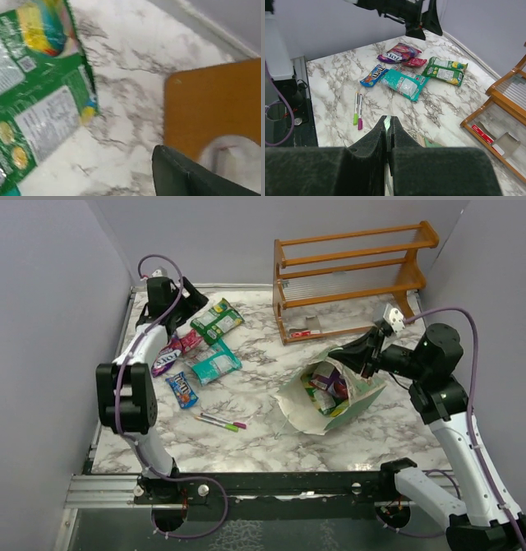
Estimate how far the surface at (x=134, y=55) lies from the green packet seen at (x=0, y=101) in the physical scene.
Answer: about 19.4cm
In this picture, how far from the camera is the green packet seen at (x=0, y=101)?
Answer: about 26.2cm
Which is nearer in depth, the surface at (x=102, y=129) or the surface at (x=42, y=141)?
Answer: the surface at (x=42, y=141)
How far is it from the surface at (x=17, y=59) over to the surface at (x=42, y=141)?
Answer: about 7.1cm
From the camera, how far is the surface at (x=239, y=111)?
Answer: about 37.6cm
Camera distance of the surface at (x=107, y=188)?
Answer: about 37.1cm
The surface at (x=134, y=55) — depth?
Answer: about 41.6cm
